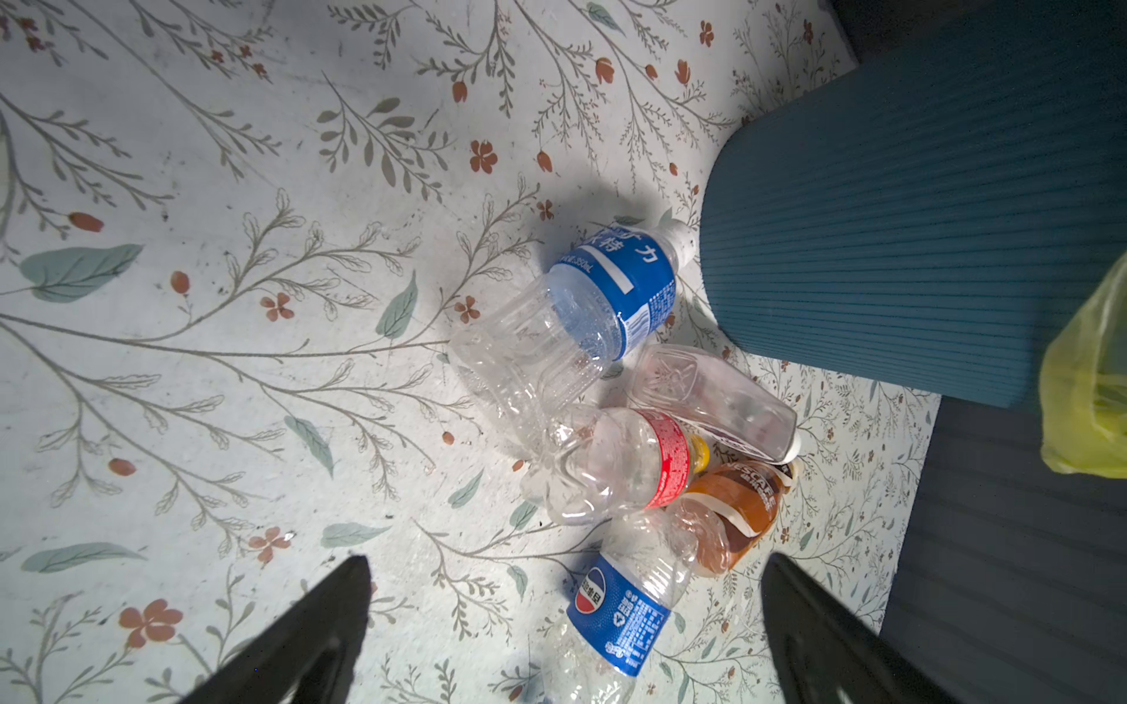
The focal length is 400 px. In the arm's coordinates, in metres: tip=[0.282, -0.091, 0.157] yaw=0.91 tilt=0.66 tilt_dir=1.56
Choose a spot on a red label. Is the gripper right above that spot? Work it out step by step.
Red label: pixel (671, 438)
Going straight down, the gripper lands at: (418, 432)
Offset right in the picture ≈ 0.140 m
Offset up in the picture ≈ -0.013 m
Picture right, in the arm's axes = (cos(yaw), sin(yaw)) = (cos(0.91), sin(0.91)) = (0.614, 0.790)
Picture up, in the arm's axes = (-sin(yaw), cos(yaw)) = (-0.790, 0.614)
Move = offset right * picture right + offset up * picture up = 0.140 * (0.614, 0.790) + (-0.013) * (-0.790, 0.614) = (0.096, 0.103) m
Goal = tip + move = (0.282, -0.091) + (0.096, 0.103) = (0.378, 0.012) m
Length of the move = sqrt(0.096^2 + 0.103^2) = 0.141 m
Lined up (within 0.02 m)? 0.141 >= 0.02, so no
